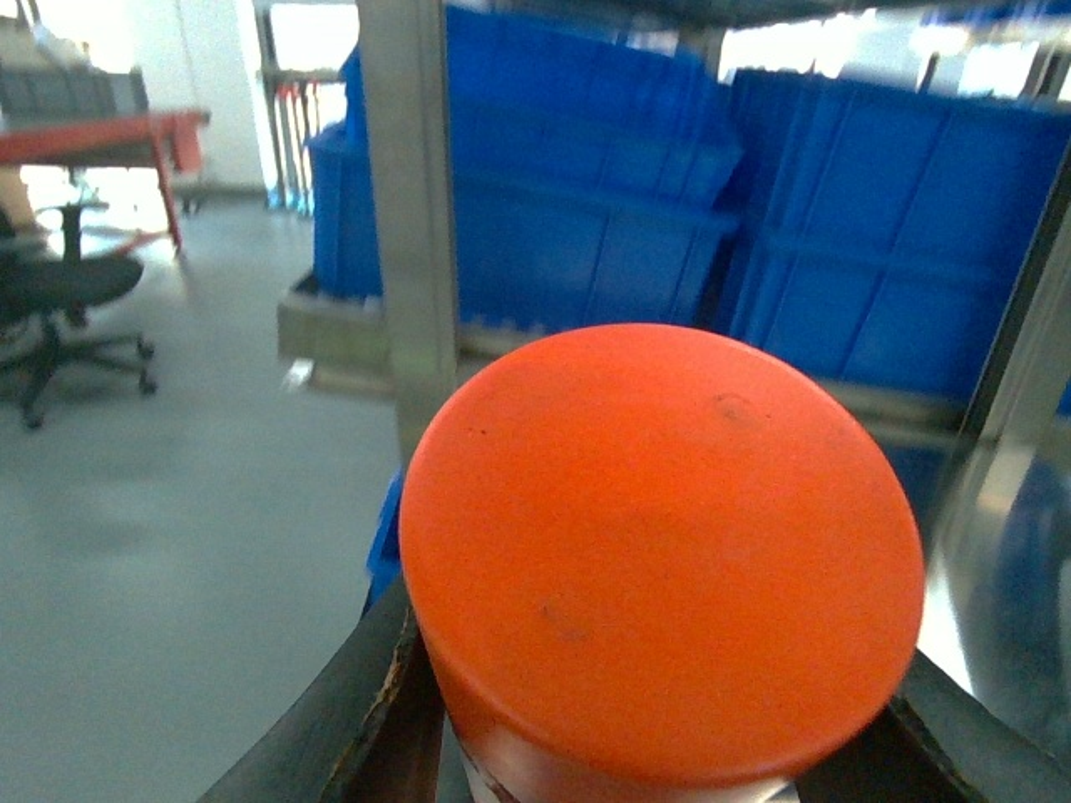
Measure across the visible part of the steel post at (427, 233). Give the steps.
Physical size ≈ 6.7 cm
Opposite edges: (379, 235), (454, 232)
Apparent size = √((454 - 379)² + (235 - 232)²) = 75 px
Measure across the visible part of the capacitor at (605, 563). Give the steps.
Physical size ≈ 4.9 cm
Opposite edges: (402, 563), (922, 563)
Apparent size = 922 - 402 = 520 px
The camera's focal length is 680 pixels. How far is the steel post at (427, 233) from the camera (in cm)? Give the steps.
Depth = focal length × physical size / apparent size = 680 × 6.7 / 75 = 60.7 cm
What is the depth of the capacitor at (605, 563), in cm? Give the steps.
Depth = focal length × physical size / apparent size = 680 × 4.9 / 520 = 6.4 cm
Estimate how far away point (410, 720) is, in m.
0.07
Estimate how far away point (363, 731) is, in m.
0.06
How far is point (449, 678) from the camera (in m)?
0.06
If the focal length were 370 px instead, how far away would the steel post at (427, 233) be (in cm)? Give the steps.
Depth = focal length × physical size / apparent size = 370 × 6.7 / 75 = 33.1 cm
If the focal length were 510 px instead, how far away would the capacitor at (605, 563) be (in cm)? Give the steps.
Depth = focal length × physical size / apparent size = 510 × 4.9 / 520 = 4.8 cm
